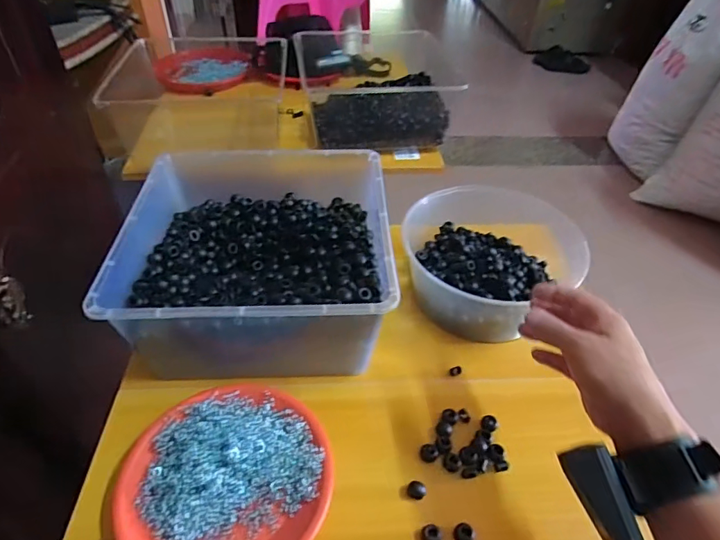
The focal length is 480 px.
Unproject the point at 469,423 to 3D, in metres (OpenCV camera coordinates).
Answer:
(0.120, 0.168, 0.522)

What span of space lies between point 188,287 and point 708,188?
1.50m

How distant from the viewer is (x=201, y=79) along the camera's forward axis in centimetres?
110.6

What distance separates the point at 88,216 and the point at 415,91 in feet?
2.04

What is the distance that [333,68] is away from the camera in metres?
1.12

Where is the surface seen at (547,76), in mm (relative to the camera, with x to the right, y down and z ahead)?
(837, -861, 2126)

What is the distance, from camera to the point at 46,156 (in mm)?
625

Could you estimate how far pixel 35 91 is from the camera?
1.939 feet

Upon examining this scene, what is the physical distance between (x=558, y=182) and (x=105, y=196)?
1425 millimetres

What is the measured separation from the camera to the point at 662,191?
4.977 feet

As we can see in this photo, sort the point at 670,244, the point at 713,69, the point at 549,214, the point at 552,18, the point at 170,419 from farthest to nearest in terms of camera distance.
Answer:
the point at 552,18 > the point at 670,244 > the point at 713,69 > the point at 549,214 > the point at 170,419

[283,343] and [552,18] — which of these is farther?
[552,18]

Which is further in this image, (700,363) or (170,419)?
(700,363)

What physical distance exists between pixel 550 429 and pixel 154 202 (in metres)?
0.53

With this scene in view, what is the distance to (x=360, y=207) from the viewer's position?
0.69 meters

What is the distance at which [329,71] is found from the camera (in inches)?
43.99

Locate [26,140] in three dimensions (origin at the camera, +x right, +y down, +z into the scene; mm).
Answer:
(-402, -156, 574)

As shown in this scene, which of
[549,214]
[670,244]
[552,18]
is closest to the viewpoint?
[549,214]

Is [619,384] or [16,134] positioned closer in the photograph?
[619,384]

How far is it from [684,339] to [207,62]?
66.60 inches

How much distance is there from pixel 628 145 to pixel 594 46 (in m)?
0.98

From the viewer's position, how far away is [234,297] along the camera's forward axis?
0.54 metres

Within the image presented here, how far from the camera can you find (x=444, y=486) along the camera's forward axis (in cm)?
47.3
